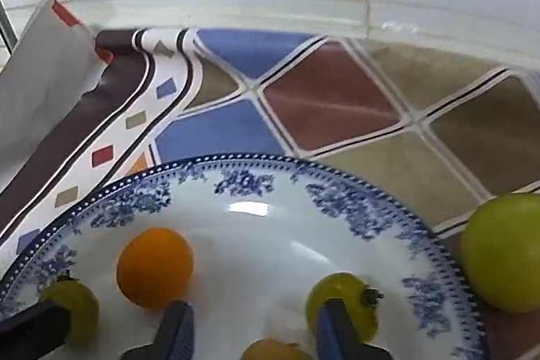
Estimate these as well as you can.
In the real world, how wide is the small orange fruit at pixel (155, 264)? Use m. 0.030 metres.
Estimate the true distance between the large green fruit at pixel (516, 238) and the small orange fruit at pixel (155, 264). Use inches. 5.5 inches.
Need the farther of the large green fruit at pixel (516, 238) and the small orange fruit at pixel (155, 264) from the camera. The small orange fruit.
